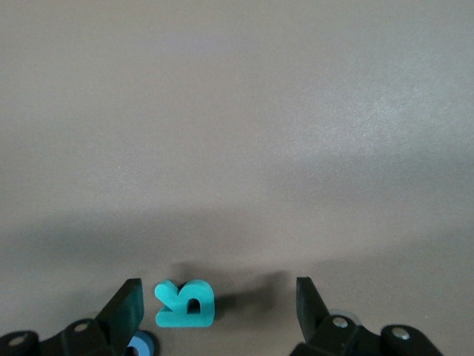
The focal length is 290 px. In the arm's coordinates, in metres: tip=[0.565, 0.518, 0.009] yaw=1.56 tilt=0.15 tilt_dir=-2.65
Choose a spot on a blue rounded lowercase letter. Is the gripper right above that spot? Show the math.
Blue rounded lowercase letter: at (143, 345)
Spot straight below the gripper: (221, 277)
Offset right in the picture ~ -0.047 m
Offset up in the picture ~ -0.038 m
Picture right, in the arm's axes = (cos(yaw), sin(yaw)) = (cos(1.56), sin(1.56)) = (0.011, 1.000)
Picture up, in the arm's axes = (-sin(yaw), cos(yaw)) = (-1.000, 0.011)
Move = offset right * picture right + offset up * picture up = -0.047 * (0.011, 1.000) + (-0.038) * (-1.000, 0.011) = (0.037, -0.047) m
Goal = tip + move = (0.565, 0.518) + (0.037, -0.047) = (0.602, 0.471) m
Length of the move = sqrt(0.037**2 + (-0.047)**2) = 0.060 m
Lined up (within 0.02 m)? 0.060 >= 0.02, so no
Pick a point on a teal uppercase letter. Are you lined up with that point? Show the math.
Teal uppercase letter: at (185, 303)
Spot straight below the gripper: (221, 277)
Offset right in the picture ~ -0.021 m
Offset up in the picture ~ -0.012 m
Picture right, in the arm's axes = (cos(yaw), sin(yaw)) = (cos(1.56), sin(1.56)) = (0.011, 1.000)
Picture up, in the arm's axes = (-sin(yaw), cos(yaw)) = (-1.000, 0.011)
Move = offset right * picture right + offset up * picture up = -0.021 * (0.011, 1.000) + (-0.012) * (-1.000, 0.011) = (0.012, -0.021) m
Goal = tip + move = (0.565, 0.518) + (0.012, -0.021) = (0.577, 0.497) m
Length of the move = sqrt(0.012**2 + (-0.021)**2) = 0.024 m
Lined up (within 0.02 m)? 0.024 >= 0.02, so no
